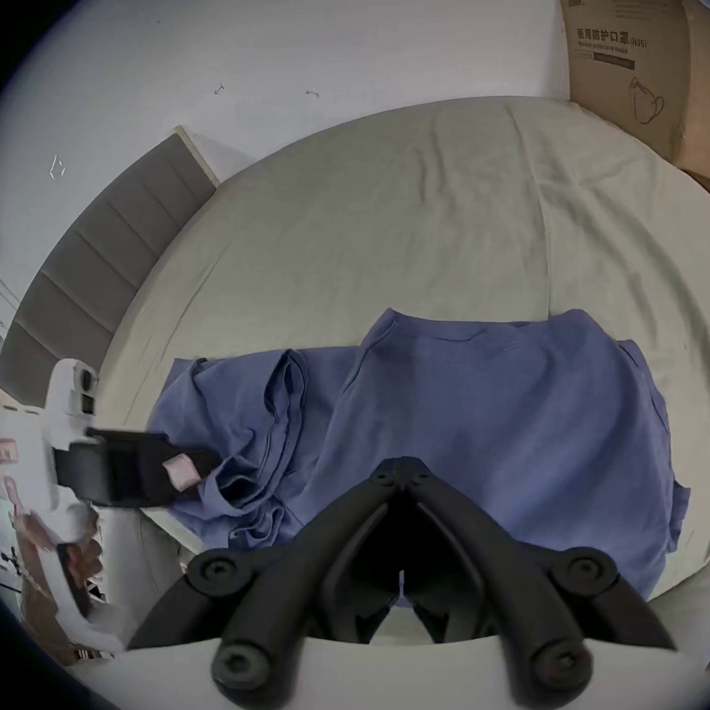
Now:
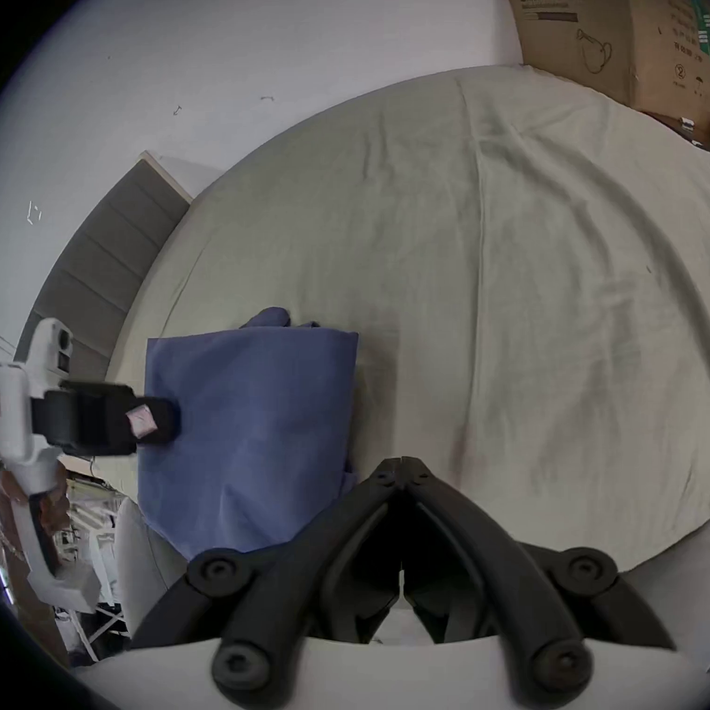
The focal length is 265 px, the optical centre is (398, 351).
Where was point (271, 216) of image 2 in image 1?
[314, 221]
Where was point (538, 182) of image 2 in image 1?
[598, 243]
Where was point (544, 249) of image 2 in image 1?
[603, 317]
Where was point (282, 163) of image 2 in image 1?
[324, 164]
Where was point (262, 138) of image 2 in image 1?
[299, 133]
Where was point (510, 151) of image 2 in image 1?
[570, 202]
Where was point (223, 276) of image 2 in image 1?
[256, 277]
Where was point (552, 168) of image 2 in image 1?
[610, 229]
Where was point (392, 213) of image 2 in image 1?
[456, 249]
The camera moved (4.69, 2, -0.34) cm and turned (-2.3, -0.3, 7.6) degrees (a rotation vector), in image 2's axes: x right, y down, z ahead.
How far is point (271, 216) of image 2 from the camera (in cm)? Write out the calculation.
Match in image 1: (314, 221)
Lens distortion: too large to triangulate
Depth by eye ≈ 32.8 cm
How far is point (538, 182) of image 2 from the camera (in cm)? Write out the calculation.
Match in image 1: (598, 243)
Lens distortion: too large to triangulate
Depth by eye ≈ 18.8 cm
